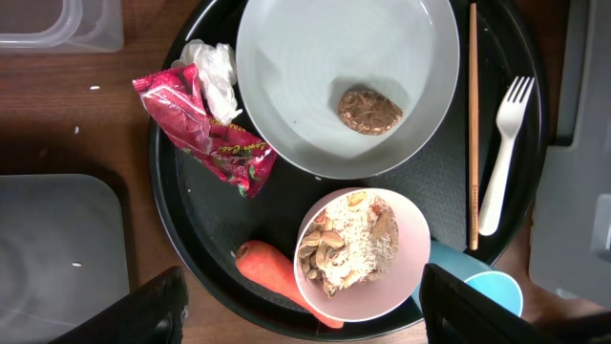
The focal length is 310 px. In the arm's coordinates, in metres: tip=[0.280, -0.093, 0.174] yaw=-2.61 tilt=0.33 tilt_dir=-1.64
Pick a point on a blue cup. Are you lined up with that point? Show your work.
Blue cup: at (489, 281)
Spot straight below the gripper: (266, 173)
Gap right in the image ≈ 0.190 m
Gap up in the image ≈ -0.092 m
Image right, in the arm's axes = (cos(yaw), sin(yaw)) = (cos(-2.61), sin(-2.61)) = (-0.862, -0.507)
Image up, in the arm's axes = (-sin(yaw), cos(yaw)) = (0.507, -0.862)
Move = gap right × image right + gap up × image up = 0.190 × (-0.862, -0.507) + (-0.092) × (0.507, -0.862) = (-0.210, -0.017) m
Goal = tip + move = (0.280, -0.093) + (-0.210, -0.017) = (0.070, -0.110) m
Length of the move = √((-0.210)² + (-0.017)²) = 0.211 m
Lined up (within 0.02 m)? 0.211 ≥ 0.02, so no
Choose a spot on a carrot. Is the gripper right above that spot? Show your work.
Carrot: at (263, 266)
Spot straight below the gripper: (266, 173)
Gap right in the image ≈ -0.004 m
Gap up in the image ≈ -0.073 m
Image right, in the arm's axes = (cos(yaw), sin(yaw)) = (cos(-2.61), sin(-2.61)) = (-0.862, -0.507)
Image up, in the arm's axes = (-sin(yaw), cos(yaw)) = (0.507, -0.862)
Move = gap right × image right + gap up × image up = -0.004 × (-0.862, -0.507) + (-0.073) × (0.507, -0.862) = (-0.034, 0.065) m
Goal = tip + move = (0.280, -0.093) + (-0.034, 0.065) = (0.246, -0.028) m
Length of the move = √((-0.034)² + 0.065²) = 0.073 m
Lined up (within 0.02 m)? 0.073 ≥ 0.02, so no
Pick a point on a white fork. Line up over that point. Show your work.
White fork: at (512, 109)
Spot straight below the gripper: (266, 173)
Gap right in the image ≈ 0.237 m
Gap up in the image ≈ 0.056 m
Image right, in the arm's axes = (cos(yaw), sin(yaw)) = (cos(-2.61), sin(-2.61)) = (-0.862, -0.507)
Image up, in the arm's axes = (-sin(yaw), cos(yaw)) = (0.507, -0.862)
Move = gap right × image right + gap up × image up = 0.237 × (-0.862, -0.507) + 0.056 × (0.507, -0.862) = (-0.176, -0.168) m
Goal = tip + move = (0.280, -0.093) + (-0.176, -0.168) = (0.104, -0.261) m
Length of the move = √((-0.176)² + (-0.168)²) = 0.243 m
Lined up to begin with (within 0.02 m)? 0.243 ≥ 0.02, so no
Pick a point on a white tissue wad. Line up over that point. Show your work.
White tissue wad: at (213, 58)
Spot straight below the gripper: (266, 173)
Gap right in the image ≈ -0.037 m
Gap up in the image ≈ 0.088 m
Image right, in the arm's axes = (cos(yaw), sin(yaw)) = (cos(-2.61), sin(-2.61)) = (-0.862, -0.507)
Image up, in the arm's axes = (-sin(yaw), cos(yaw)) = (0.507, -0.862)
Move = gap right × image right + gap up × image up = -0.037 × (-0.862, -0.507) + 0.088 × (0.507, -0.862) = (0.077, -0.057) m
Goal = tip + move = (0.280, -0.093) + (0.077, -0.057) = (0.357, -0.150) m
Length of the move = √(0.077² + (-0.057)²) = 0.096 m
Lined up to begin with (within 0.02 m)? 0.096 ≥ 0.02, so no
